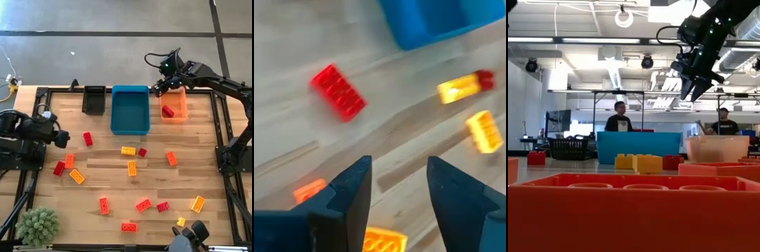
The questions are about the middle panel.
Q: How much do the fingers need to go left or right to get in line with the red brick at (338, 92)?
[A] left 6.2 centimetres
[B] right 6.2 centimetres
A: A
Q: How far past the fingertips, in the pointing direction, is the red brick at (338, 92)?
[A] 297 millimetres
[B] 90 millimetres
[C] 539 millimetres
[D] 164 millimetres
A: D
